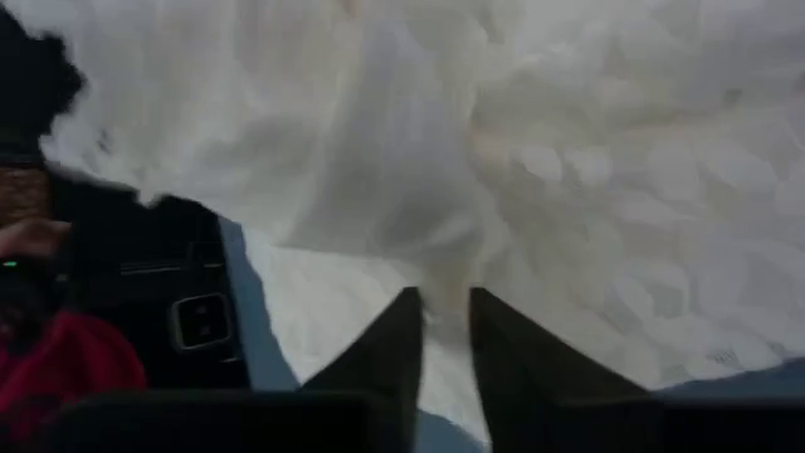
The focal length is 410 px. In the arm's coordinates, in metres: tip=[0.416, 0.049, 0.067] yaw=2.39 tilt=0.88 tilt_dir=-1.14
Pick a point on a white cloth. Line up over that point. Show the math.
White cloth: pixel (537, 149)
Going straight down, the gripper lands at: (557, 271)
Error right in the picture ≈ -0.006 m
Error up in the picture ≈ 0.045 m
Picture right, in the arm's axes = (cos(yaw), sin(yaw)) = (cos(2.39), sin(2.39)) = (-0.731, 0.683)
Picture up, in the arm's axes = (-sin(yaw), cos(yaw)) = (-0.683, -0.731)
Move = error right × picture right + error up × picture up = -0.006 × (-0.731, 0.683) + 0.045 × (-0.683, -0.731) = (-0.026, -0.037) m
Target = tip + move = (0.416, 0.049) + (-0.026, -0.037) = (0.390, 0.012) m
Length of the move = √((-0.026)² + (-0.037)²) = 0.045 m
Already lined up (within 0.02 m)? 0.045 ≥ 0.02, so no
